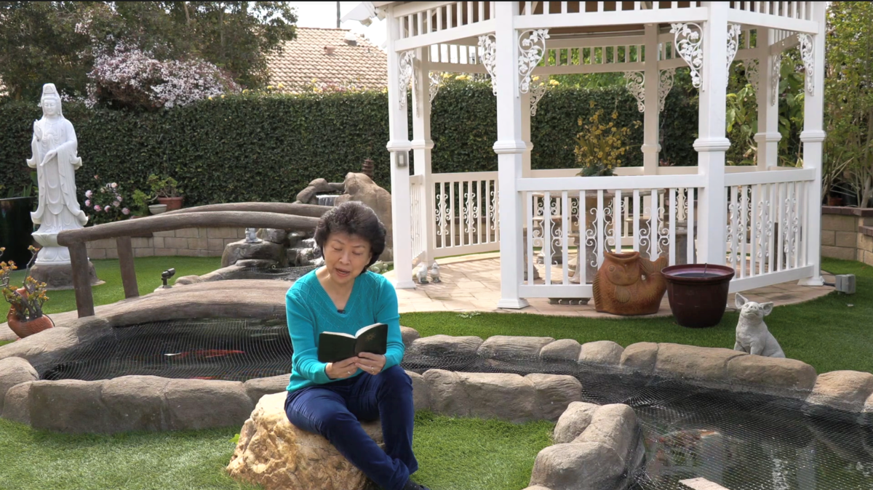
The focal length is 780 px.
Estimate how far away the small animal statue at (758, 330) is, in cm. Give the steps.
Endpoints: (736, 293), (785, 357)
Actual size ≈ 45.5 cm
Size in pixels = √((785 − 736)² + (357 − 293)²) = 81 px
Distance from the camera = focal length × actual size / size in pixels = 780 × 45.5 / 81 = 438.1 cm
